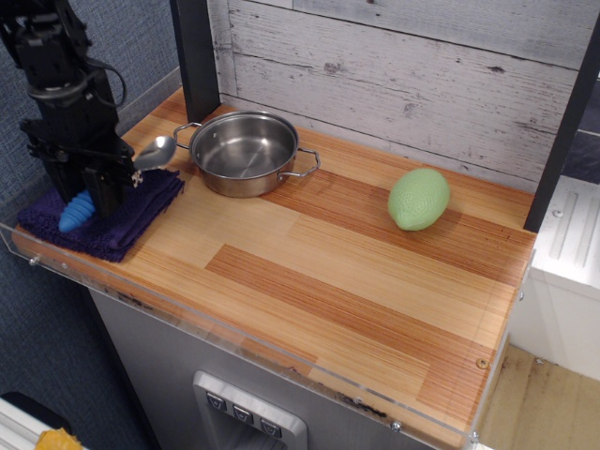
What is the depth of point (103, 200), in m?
0.430
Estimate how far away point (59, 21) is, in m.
0.379
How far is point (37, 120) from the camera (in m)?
0.436
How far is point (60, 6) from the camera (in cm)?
34.5
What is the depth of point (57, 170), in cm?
43.3
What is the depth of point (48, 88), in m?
0.380
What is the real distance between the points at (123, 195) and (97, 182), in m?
0.039
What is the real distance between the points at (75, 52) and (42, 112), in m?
0.053
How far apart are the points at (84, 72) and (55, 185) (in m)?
0.097
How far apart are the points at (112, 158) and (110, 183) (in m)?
0.019
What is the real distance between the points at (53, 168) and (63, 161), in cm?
0.9
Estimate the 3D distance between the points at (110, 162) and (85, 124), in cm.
3.2
